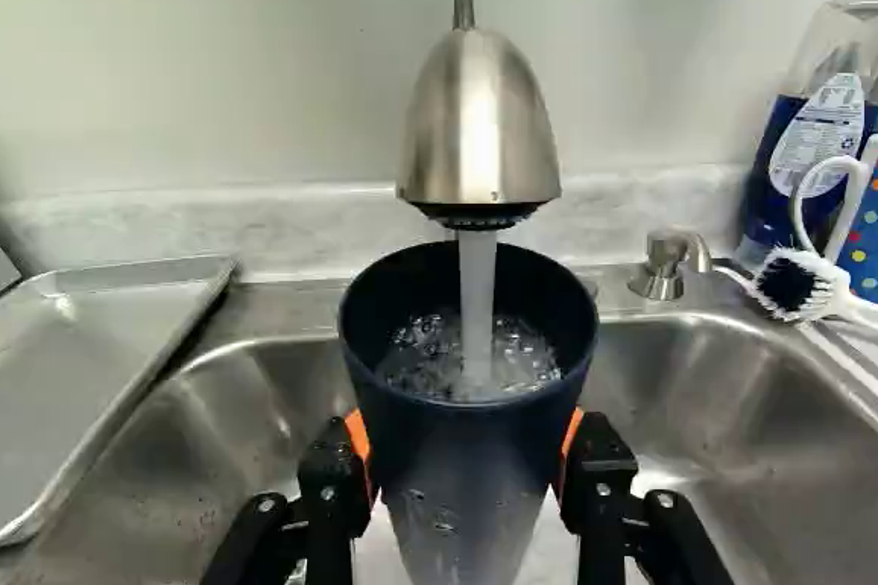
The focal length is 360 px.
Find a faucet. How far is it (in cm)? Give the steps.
Location: (658, 280)
Edges: (659, 300), (687, 233)
Size in pixels = sqrt((687 - 659)^2 + (300 - 233)^2) = 73 px
Actual size: about 6.9 cm
Distance from the camera = focal length * actual size / size in pixels = 360 * 6.9 / 73 = 34.0 cm
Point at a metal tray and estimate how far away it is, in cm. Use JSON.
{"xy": [61, 357], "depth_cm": 32.3}
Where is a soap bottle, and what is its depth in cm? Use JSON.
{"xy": [845, 76], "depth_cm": 29.7}
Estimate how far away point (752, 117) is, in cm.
39.0
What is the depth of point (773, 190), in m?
0.368
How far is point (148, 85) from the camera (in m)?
0.341
